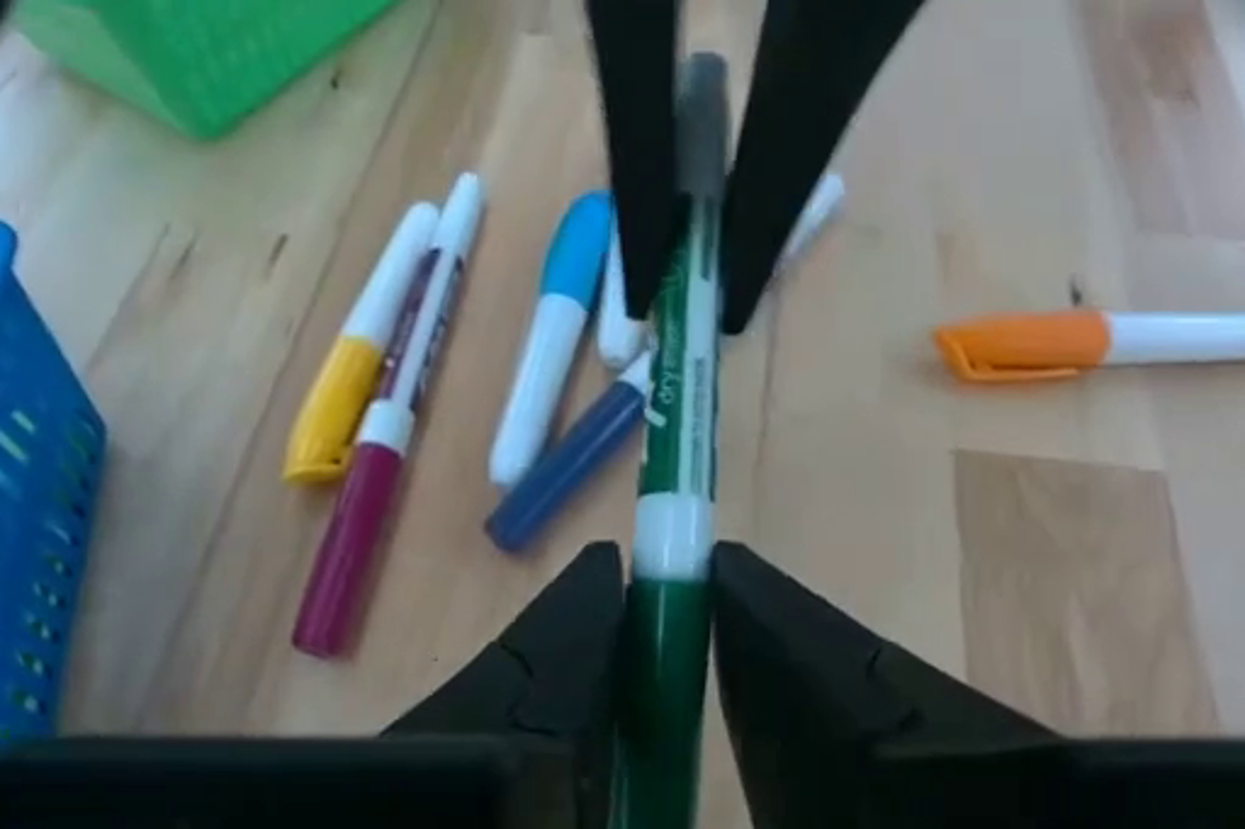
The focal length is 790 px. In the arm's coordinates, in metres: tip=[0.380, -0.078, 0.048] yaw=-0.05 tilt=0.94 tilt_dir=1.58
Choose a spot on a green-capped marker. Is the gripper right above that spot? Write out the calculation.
Green-capped marker: at (667, 608)
Spot straight below the gripper: (671, 582)
Offset right in the image ≈ -0.001 m
Offset up in the image ≈ -0.007 m
Image right, in the arm's axes = (cos(yaw), sin(yaw)) = (cos(-0.05), sin(-0.05)) = (0.999, -0.050)
Image up, in the arm's axes = (-sin(yaw), cos(yaw)) = (0.050, 0.999)
Move = offset right * image right + offset up * image up = -0.001 * (0.999, -0.050) + (-0.007) * (0.050, 0.999) = (-0.001, -0.007) m
New position = tip + move = (0.380, -0.078) + (-0.001, -0.007) = (0.379, -0.085) m
Distance to move = sqrt((-0.001)^2 + (-0.007)^2) = 0.007 m
Lined up (within 0.02 m)? 0.007 < 0.02, so yes
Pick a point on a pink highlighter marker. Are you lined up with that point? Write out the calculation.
Pink highlighter marker: at (341, 570)
Spot straight below the gripper: (671, 582)
Offset right in the image ≈ -0.067 m
Offset up in the image ≈ 0.025 m
Image right, in the arm's axes = (cos(yaw), sin(yaw)) = (cos(-0.05), sin(-0.05)) = (0.999, -0.050)
Image up, in the arm's axes = (-sin(yaw), cos(yaw)) = (0.050, 0.999)
Move = offset right * image right + offset up * image up = -0.067 * (0.999, -0.050) + 0.025 * (0.050, 0.999) = (-0.066, 0.028) m
New position = tip + move = (0.380, -0.078) + (-0.066, 0.028) = (0.314, -0.050) m
Distance to move = sqrt((-0.066)^2 + 0.028^2) = 0.072 m
Lined up (within 0.02 m)? 0.072 >= 0.02, so no
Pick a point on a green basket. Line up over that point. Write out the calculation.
Green basket: at (195, 59)
Spot straight below the gripper: (671, 582)
Offset right in the image ≈ -0.128 m
Offset up in the image ≈ 0.173 m
Image right, in the arm's axes = (cos(yaw), sin(yaw)) = (cos(-0.05), sin(-0.05)) = (0.999, -0.050)
Image up, in the arm's axes = (-sin(yaw), cos(yaw)) = (0.050, 0.999)
Move = offset right * image right + offset up * image up = -0.128 * (0.999, -0.050) + 0.173 * (0.050, 0.999) = (-0.119, 0.179) m
New position = tip + move = (0.380, -0.078) + (-0.119, 0.179) = (0.261, 0.101) m
Distance to move = sqrt((-0.119)^2 + 0.179^2) = 0.215 m
Lined up before the move (within 0.02 m)? 0.215 >= 0.02, so no
